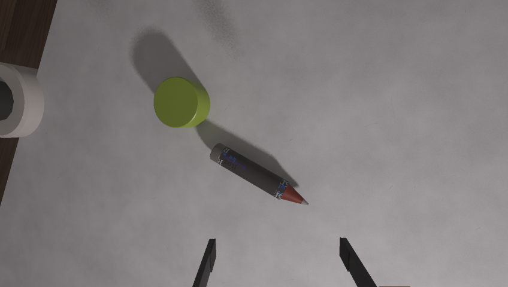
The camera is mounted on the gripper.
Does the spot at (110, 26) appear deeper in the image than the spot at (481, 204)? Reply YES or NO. YES
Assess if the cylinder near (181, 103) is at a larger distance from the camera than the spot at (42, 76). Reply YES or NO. NO
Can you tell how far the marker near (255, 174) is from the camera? around 24.0 cm
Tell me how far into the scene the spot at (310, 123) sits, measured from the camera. around 24.3 cm
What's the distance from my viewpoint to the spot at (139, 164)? around 29.3 cm
